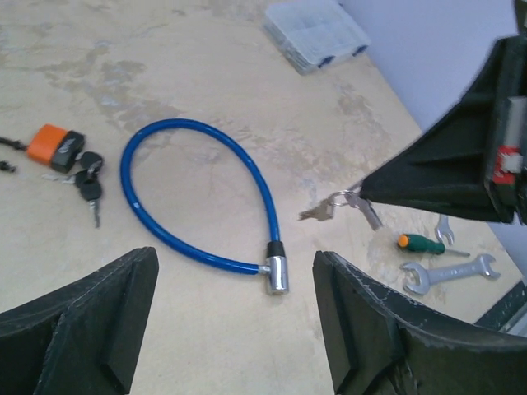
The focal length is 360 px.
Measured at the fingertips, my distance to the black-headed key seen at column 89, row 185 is 28 cm.
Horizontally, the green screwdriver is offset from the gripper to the right.
